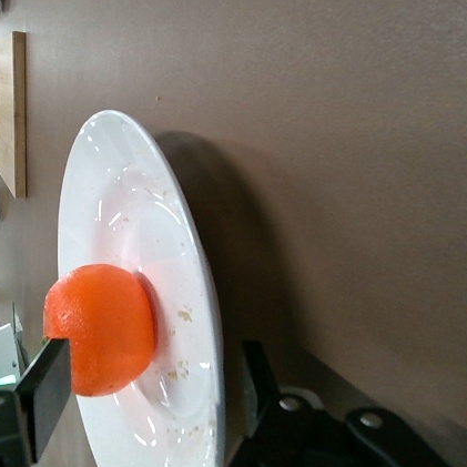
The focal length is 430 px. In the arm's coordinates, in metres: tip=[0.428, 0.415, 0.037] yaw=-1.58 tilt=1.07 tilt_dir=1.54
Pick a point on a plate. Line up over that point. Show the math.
Plate: at (123, 213)
Going straight down, the gripper lands at: (248, 337)
Error right in the picture: about -0.111 m
Error up in the picture: about 0.045 m
Picture right, in the arm's axes = (cos(yaw), sin(yaw)) = (cos(-1.58), sin(-1.58)) = (-0.009, -1.000)
Picture up, in the arm's axes = (-sin(yaw), cos(yaw)) = (1.000, -0.009)
Move = error right * picture right + error up * picture up = -0.111 * (-0.009, -1.000) + 0.045 * (1.000, -0.009) = (0.046, 0.111) m
Goal = tip + move = (0.428, 0.415) + (0.046, 0.111) = (0.474, 0.526) m
Distance to move = sqrt(0.046^2 + 0.111^2) = 0.120 m
Lined up before moving (within 0.02 m)? 0.120 >= 0.02, so no
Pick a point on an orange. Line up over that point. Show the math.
Orange: at (97, 307)
Going straight down, the gripper lands at: (248, 337)
Error right in the picture: about -0.075 m
Error up in the picture: about -0.001 m
Picture right, in the arm's axes = (cos(yaw), sin(yaw)) = (cos(-1.58), sin(-1.58)) = (-0.009, -1.000)
Picture up, in the arm's axes = (-sin(yaw), cos(yaw)) = (1.000, -0.009)
Move = error right * picture right + error up * picture up = -0.075 * (-0.009, -1.000) + (-0.001) * (1.000, -0.009) = (0.000, 0.075) m
Goal = tip + move = (0.428, 0.415) + (0.000, 0.075) = (0.428, 0.490) m
Distance to move = sqrt(0.000^2 + 0.075^2) = 0.075 m
Lined up before moving (within 0.02 m)? 0.075 >= 0.02, so no
